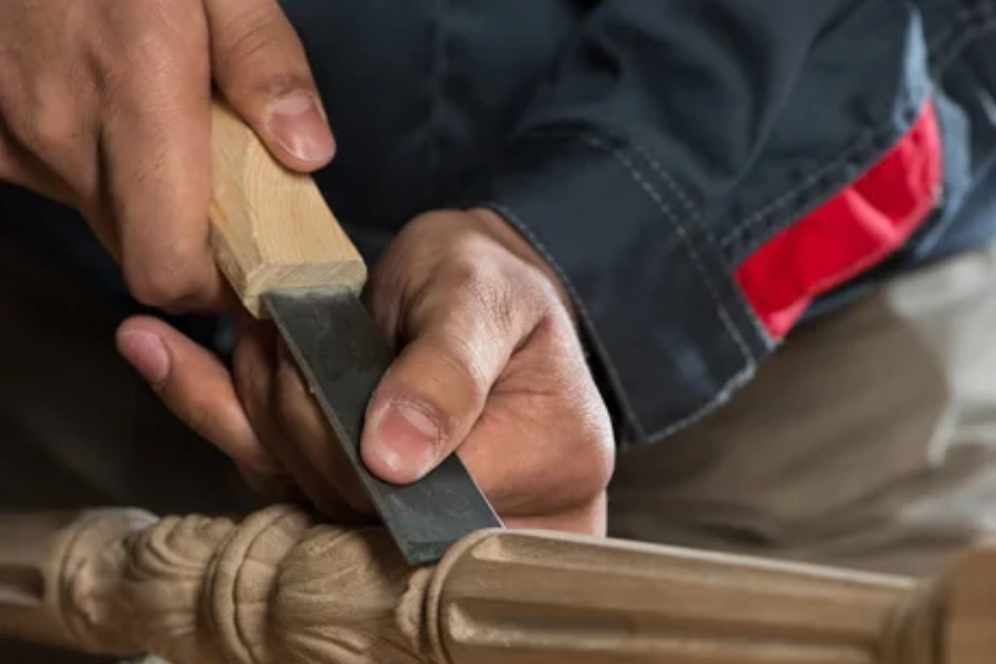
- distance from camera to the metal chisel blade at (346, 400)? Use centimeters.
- 70.5 cm, roughly.
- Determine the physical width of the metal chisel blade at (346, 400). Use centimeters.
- Just about 2.3 cm.
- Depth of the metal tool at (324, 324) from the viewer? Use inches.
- It's roughly 28.4 in from the lens.
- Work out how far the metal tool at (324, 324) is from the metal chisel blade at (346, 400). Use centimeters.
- I get 2.6 cm.
